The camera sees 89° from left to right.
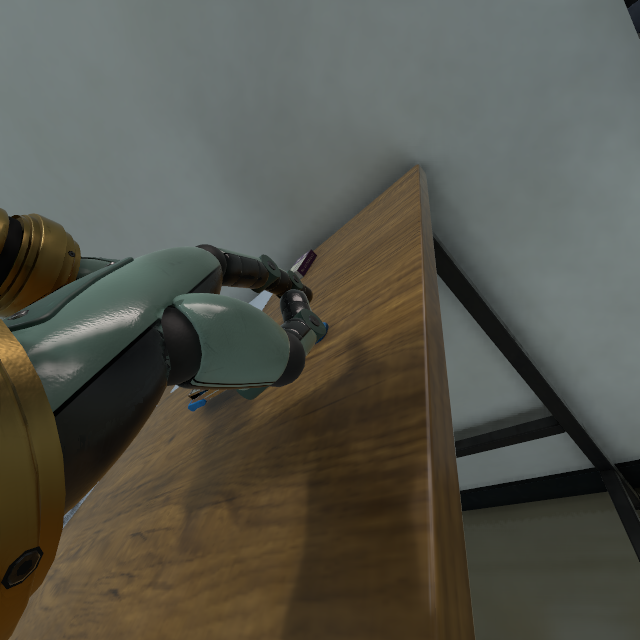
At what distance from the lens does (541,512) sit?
0.75 metres

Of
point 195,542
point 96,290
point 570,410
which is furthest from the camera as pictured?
point 570,410

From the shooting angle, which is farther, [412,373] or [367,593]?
[412,373]

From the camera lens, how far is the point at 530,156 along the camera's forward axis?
374 mm

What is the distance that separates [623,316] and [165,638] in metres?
0.61

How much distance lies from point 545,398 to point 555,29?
474mm

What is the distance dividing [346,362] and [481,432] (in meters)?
0.63

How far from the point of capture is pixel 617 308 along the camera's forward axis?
0.46m

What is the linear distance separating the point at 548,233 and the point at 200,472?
0.47m

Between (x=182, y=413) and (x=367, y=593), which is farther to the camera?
(x=182, y=413)

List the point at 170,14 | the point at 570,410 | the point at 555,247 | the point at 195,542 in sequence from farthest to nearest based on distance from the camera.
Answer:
the point at 570,410 → the point at 555,247 → the point at 170,14 → the point at 195,542

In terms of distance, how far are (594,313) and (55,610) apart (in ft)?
2.21

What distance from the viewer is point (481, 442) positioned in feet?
2.06

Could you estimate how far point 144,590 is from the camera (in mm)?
169

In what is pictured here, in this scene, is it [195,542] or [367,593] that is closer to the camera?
[367,593]

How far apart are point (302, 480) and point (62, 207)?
2.195ft

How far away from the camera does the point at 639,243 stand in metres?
0.40

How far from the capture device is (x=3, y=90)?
46.5cm

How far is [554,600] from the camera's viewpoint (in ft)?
2.09

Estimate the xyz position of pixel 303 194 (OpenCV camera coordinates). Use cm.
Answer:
(-2.3, -17.7, 45.9)

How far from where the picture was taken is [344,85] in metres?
0.37

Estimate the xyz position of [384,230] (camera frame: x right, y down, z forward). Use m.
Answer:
(0.060, -0.084, 0.305)

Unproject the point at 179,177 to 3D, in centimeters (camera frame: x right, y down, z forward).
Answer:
(-20.9, -21.2, 48.5)
